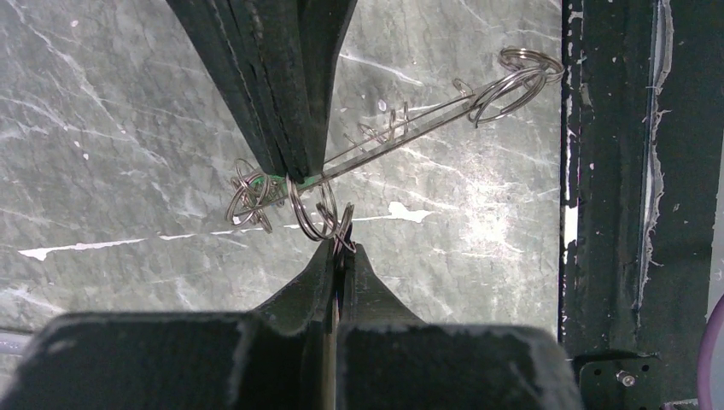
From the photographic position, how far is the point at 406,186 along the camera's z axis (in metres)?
0.285

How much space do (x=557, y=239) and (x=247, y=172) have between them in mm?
251

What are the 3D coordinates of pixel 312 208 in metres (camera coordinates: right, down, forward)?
(-0.038, 0.001, 0.291)

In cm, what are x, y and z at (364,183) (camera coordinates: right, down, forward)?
(0.3, -1.8, 28.4)

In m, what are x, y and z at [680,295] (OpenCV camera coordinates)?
(0.263, 0.073, 0.301)

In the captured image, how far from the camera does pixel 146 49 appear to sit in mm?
263

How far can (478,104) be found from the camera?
0.896 feet

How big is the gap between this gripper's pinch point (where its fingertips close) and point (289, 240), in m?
0.152

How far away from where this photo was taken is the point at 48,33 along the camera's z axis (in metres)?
0.260

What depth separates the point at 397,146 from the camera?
0.279m

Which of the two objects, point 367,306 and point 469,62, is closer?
point 367,306

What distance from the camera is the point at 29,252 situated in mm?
291

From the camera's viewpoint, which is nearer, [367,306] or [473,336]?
[473,336]

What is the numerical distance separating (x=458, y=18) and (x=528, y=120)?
90 mm

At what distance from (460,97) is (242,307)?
0.783ft

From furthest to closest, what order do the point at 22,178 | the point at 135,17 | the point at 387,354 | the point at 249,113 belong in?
1. the point at 22,178
2. the point at 135,17
3. the point at 249,113
4. the point at 387,354

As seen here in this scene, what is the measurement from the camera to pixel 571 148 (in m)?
0.280

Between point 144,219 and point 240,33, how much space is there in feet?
0.906

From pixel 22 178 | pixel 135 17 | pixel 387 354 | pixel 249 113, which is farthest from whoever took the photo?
pixel 22 178

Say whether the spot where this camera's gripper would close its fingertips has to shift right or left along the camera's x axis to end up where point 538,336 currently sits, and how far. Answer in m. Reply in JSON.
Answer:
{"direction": "right", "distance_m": 0.022}

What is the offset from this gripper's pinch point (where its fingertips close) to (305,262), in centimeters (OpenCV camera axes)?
(-3.9, 2.7, 14.6)

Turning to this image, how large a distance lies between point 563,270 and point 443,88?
17.7 centimetres

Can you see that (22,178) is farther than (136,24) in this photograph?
Yes

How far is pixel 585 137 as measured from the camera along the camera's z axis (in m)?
0.278

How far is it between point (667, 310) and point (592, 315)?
60mm

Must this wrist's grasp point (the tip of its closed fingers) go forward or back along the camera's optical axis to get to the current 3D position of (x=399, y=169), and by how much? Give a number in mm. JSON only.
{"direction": "forward", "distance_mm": 133}

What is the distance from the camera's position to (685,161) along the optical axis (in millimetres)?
279
